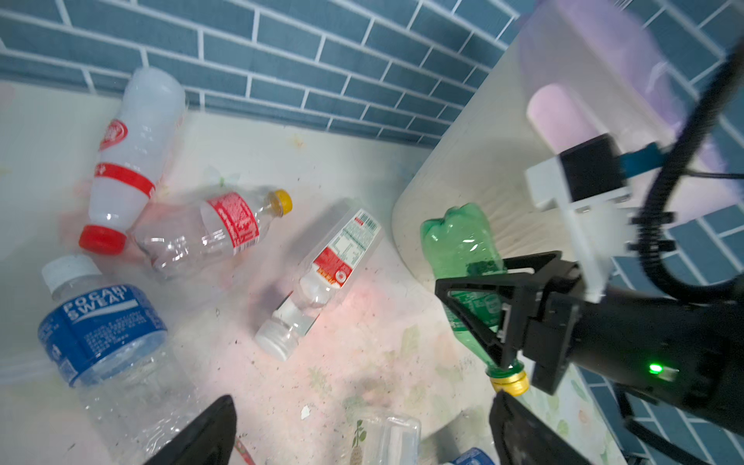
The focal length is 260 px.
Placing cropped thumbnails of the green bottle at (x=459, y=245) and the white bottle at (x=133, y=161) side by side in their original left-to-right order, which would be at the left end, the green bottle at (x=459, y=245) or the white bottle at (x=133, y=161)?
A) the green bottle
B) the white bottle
B) the white bottle
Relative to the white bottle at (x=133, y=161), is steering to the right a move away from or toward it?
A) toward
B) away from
B) away from
